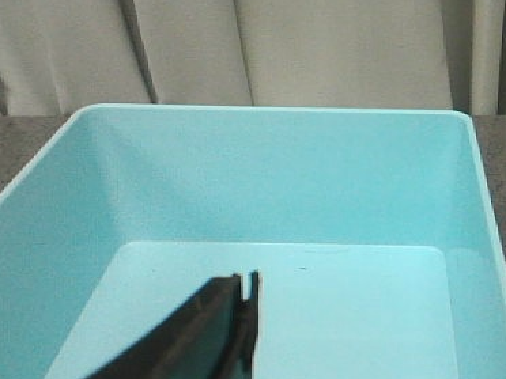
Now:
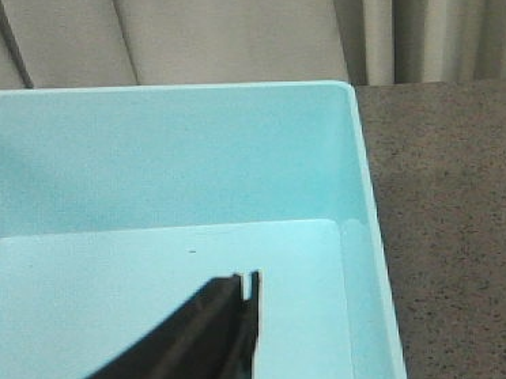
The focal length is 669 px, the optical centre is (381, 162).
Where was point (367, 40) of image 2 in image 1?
[475, 69]
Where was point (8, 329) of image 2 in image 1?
[133, 330]
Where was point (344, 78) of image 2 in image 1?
[449, 105]
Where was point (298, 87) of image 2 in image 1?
[417, 115]
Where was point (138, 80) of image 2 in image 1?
[253, 101]
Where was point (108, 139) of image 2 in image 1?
[233, 155]
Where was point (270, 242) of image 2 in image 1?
[376, 265]
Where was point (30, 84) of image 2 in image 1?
[155, 99]
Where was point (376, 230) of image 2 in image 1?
[503, 266]
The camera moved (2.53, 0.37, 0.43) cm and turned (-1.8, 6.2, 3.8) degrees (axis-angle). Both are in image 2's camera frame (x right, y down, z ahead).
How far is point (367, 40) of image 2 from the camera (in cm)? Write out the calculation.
In image 1: (475, 69)
Lens distortion: small
With the camera's turn undone = (475, 69) rotated by (1.8, -6.2, -3.8) degrees = (395, 45)
Shift in x = 395 - 367 = 28 px
Pixels from centre = 395 - 381 = 14 px
Depth = (focal length * move right - pixels from centre * move ahead) / shift = (669 * 2.53 - 14 * 0.43) / 28 = (1692.57 - 6.02) / 28 = 1686.55 / 28 = 60.2 cm
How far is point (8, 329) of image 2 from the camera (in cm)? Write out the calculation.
In image 1: (133, 330)
Lens distortion: too large to triangulate
Depth ~ 36.5 cm
